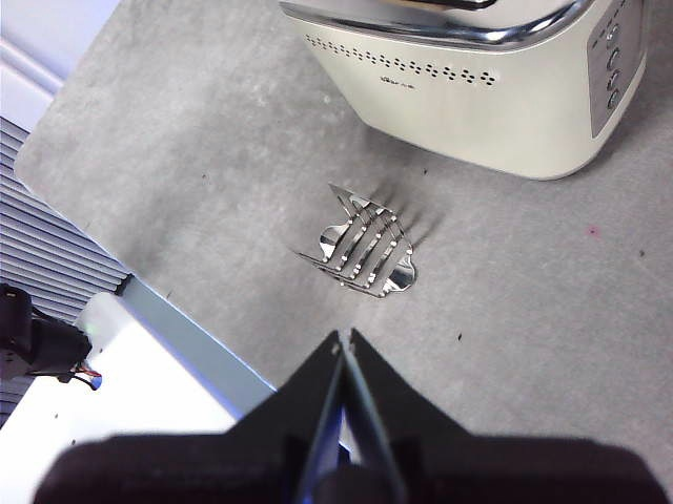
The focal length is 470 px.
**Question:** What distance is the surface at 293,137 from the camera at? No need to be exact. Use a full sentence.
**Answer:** The camera sees the surface at 293,137 at a depth of 56 cm.

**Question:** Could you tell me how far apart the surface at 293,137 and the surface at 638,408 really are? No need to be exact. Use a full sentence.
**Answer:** The estimated distance from the surface at 638,408 to the surface at 293,137 is 43 cm.

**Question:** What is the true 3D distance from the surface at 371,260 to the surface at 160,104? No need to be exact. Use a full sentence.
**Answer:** From the surface at 371,260 to the surface at 160,104 it is 46 cm.

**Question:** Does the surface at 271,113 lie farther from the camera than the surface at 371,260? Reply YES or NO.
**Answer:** YES.

